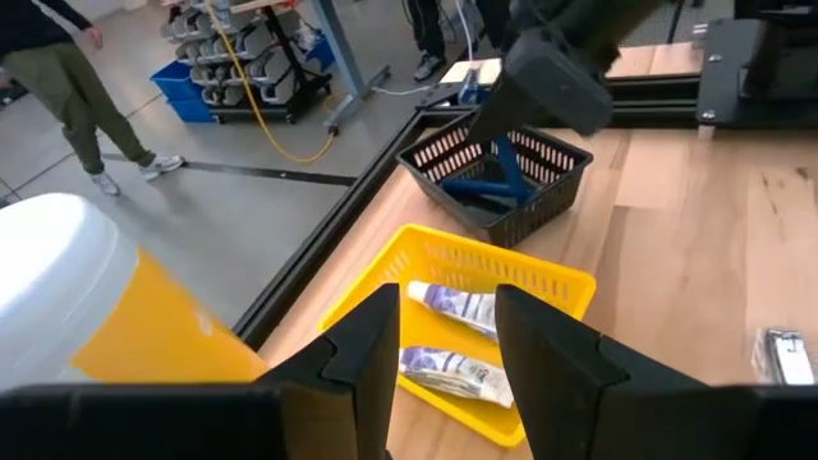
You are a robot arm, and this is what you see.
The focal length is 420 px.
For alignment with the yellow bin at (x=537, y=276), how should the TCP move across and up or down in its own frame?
Right 7.2 centimetres, down 6.5 centimetres.
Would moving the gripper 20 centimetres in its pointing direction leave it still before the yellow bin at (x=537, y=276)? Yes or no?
No.
